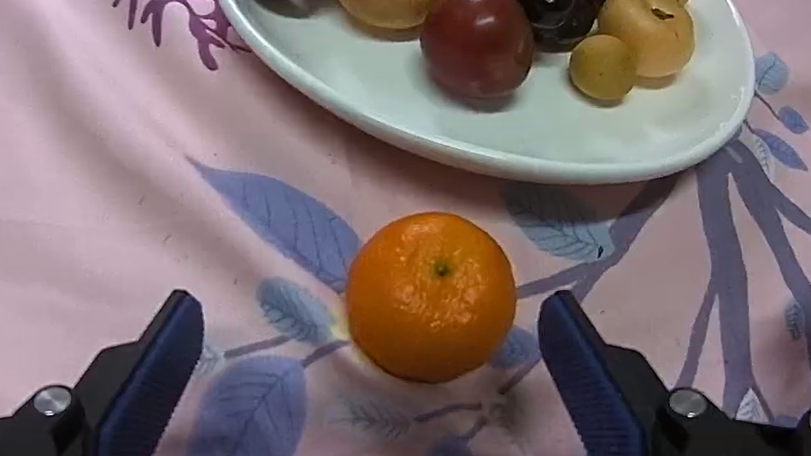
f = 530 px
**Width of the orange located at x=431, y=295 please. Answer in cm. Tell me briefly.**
roughly 4.4 cm

